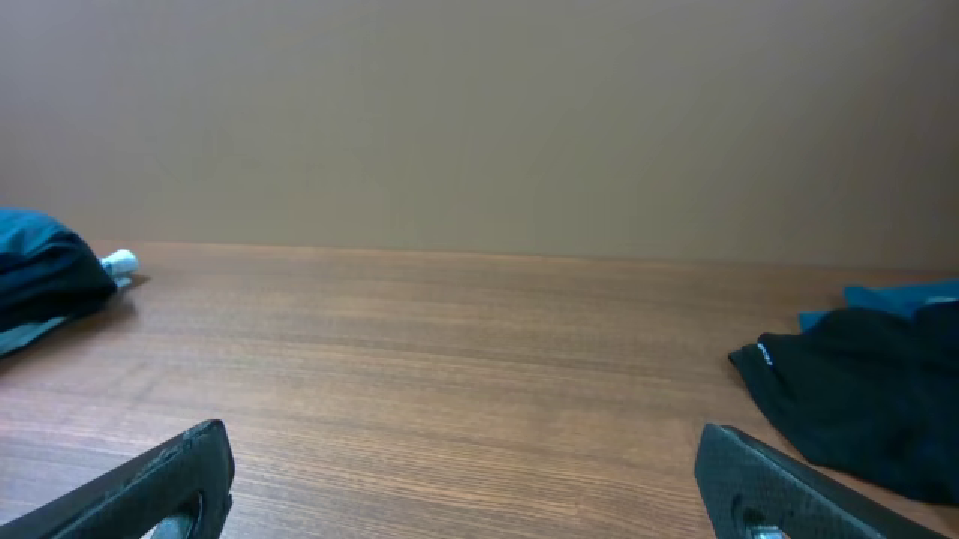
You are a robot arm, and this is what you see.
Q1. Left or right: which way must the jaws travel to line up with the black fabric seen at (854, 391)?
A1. right

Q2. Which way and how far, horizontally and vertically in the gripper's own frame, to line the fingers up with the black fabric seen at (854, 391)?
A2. right by 10.8 inches, then down by 6.1 inches

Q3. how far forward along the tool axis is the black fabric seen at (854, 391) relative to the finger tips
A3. about 8.3 inches

